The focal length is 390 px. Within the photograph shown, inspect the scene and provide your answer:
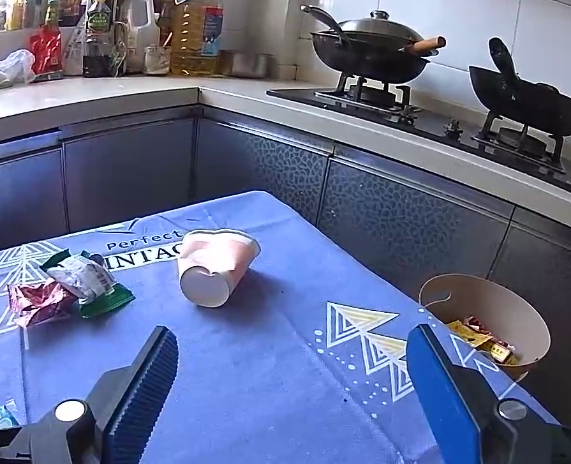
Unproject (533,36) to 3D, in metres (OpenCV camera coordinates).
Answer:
(0.713, -0.561, 0.855)

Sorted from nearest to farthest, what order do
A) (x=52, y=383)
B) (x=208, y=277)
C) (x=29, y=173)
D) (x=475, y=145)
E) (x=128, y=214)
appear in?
(x=52, y=383) < (x=208, y=277) < (x=29, y=173) < (x=475, y=145) < (x=128, y=214)

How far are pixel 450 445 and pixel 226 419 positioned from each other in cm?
24.1

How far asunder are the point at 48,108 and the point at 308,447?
698mm

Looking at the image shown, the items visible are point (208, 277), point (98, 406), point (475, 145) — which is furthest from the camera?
point (475, 145)

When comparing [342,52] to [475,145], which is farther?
[342,52]

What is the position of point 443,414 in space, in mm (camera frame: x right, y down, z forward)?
(40, 47, 87)

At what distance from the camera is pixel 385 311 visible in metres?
0.42

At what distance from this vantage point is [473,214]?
64.9 centimetres

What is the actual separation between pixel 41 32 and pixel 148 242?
36.20 inches

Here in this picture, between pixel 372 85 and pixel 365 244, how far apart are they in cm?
49.2

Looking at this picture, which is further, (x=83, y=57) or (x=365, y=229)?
(x=83, y=57)

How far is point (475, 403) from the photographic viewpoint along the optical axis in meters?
0.08

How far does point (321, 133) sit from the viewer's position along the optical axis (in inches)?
30.09

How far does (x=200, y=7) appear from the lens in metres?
1.00

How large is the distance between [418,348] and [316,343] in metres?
0.27

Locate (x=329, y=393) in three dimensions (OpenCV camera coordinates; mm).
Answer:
(38, 140, 317)

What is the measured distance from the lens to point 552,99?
0.60 m

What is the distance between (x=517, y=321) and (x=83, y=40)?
1.29 m

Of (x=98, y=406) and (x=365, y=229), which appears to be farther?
(x=365, y=229)

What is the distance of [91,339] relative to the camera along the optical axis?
326 millimetres

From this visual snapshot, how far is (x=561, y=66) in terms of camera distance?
0.84m

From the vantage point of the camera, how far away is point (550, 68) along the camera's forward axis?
0.86 meters
